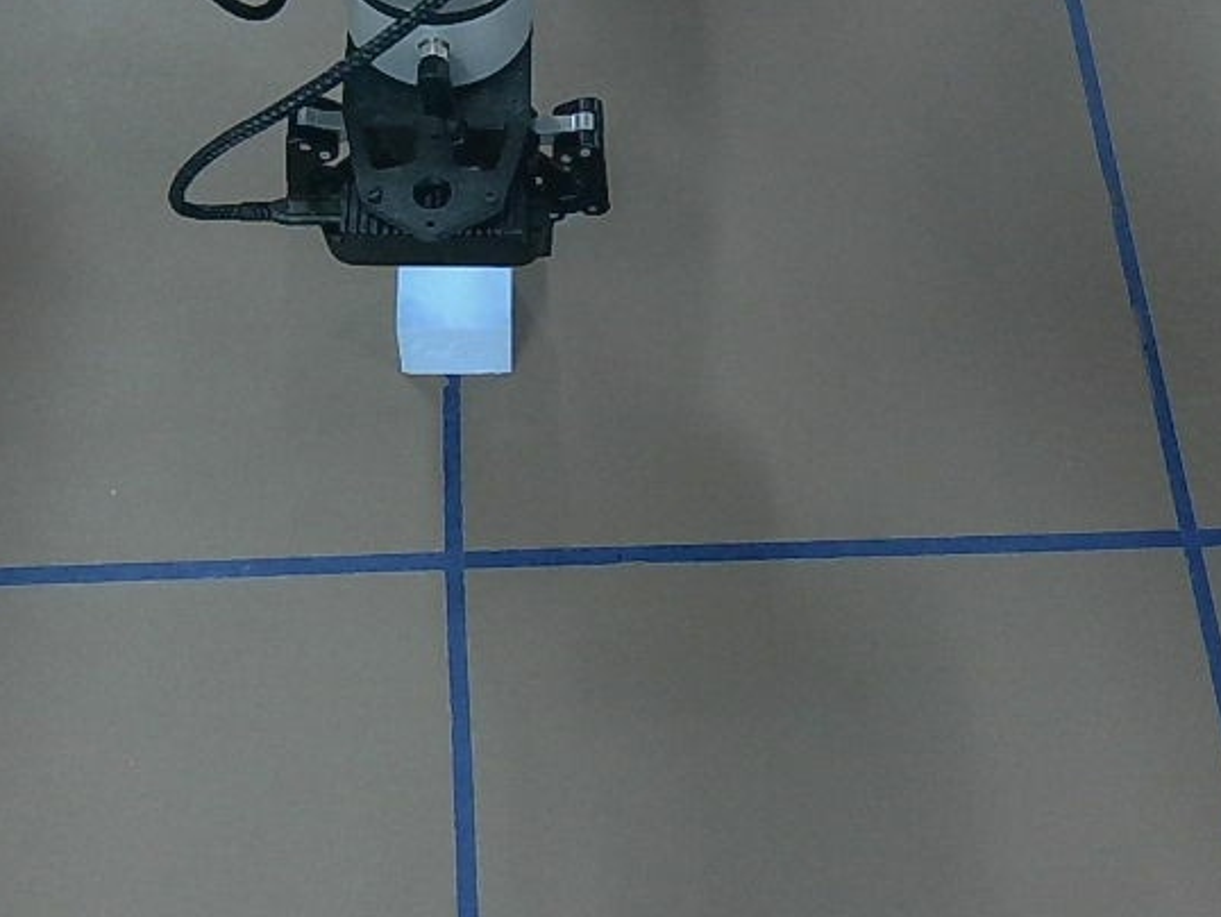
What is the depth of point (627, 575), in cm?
83.9
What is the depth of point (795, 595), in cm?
83.8
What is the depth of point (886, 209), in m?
0.938
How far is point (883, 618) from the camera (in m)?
0.836
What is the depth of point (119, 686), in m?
0.799
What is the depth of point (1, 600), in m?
0.815
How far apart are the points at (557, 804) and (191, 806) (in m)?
0.181
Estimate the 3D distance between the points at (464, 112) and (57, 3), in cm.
46.4
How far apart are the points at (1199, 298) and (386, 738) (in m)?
0.533
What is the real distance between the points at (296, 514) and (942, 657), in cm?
35.2
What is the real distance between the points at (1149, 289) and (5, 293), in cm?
66.2
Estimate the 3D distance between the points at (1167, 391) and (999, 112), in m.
0.201
